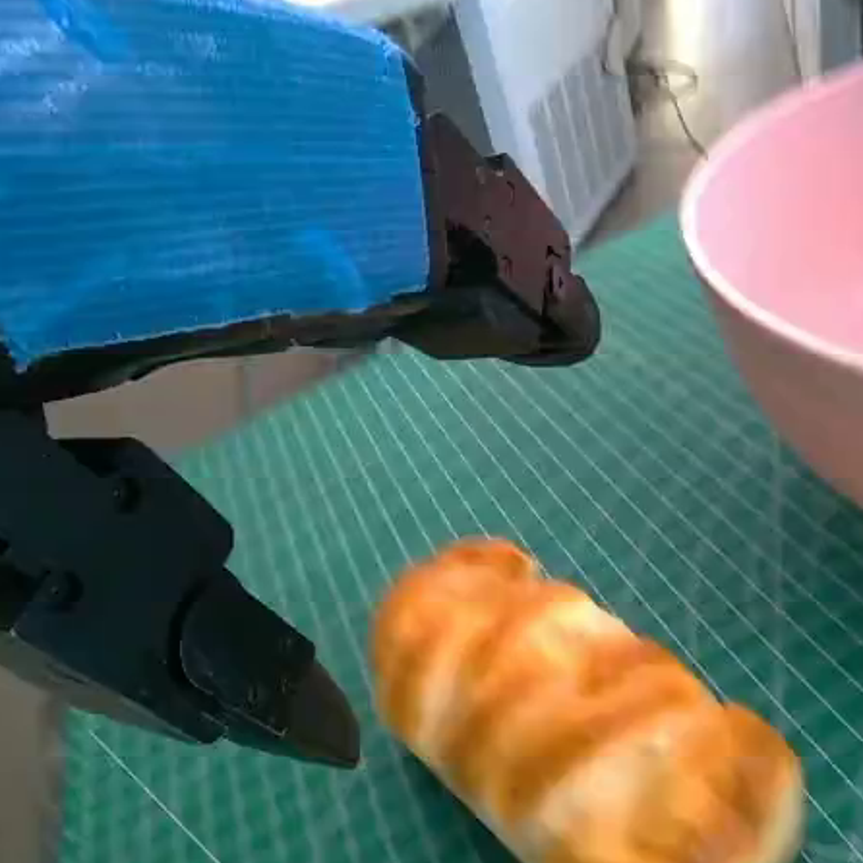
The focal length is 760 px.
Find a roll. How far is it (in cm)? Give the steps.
Position in the image: (585, 728)
Edges: (503, 845), (651, 639)
Apparent size = √((651 - 503)² + (845 - 639)²) = 254 px
Physical size ≈ 5.8 cm
Depth = focal length × physical size / apparent size = 760 × 5.8 / 254 = 17.4 cm
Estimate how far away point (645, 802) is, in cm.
15.2
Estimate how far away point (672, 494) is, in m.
0.258
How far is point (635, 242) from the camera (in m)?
0.395
